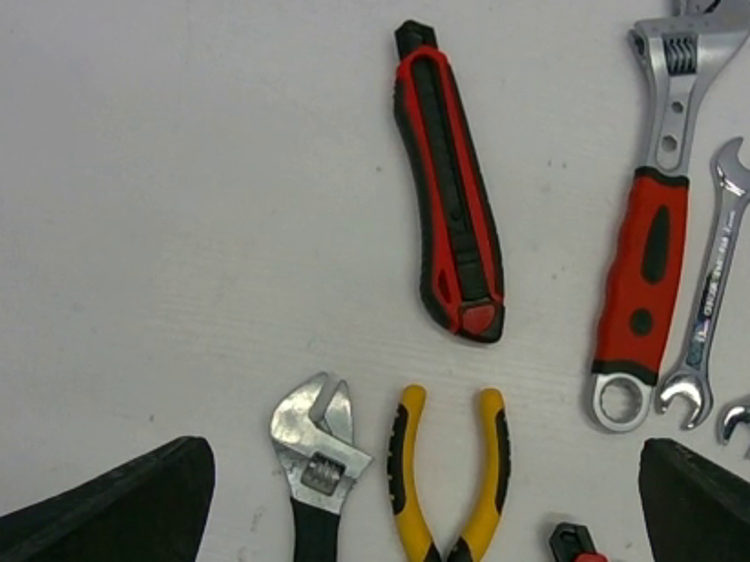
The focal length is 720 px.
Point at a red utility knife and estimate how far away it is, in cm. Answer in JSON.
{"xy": [460, 278], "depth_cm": 33.1}
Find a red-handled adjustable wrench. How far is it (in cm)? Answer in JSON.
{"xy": [685, 50], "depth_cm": 36.5}
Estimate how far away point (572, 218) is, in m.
0.361
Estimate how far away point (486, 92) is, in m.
0.361
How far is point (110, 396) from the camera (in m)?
0.320
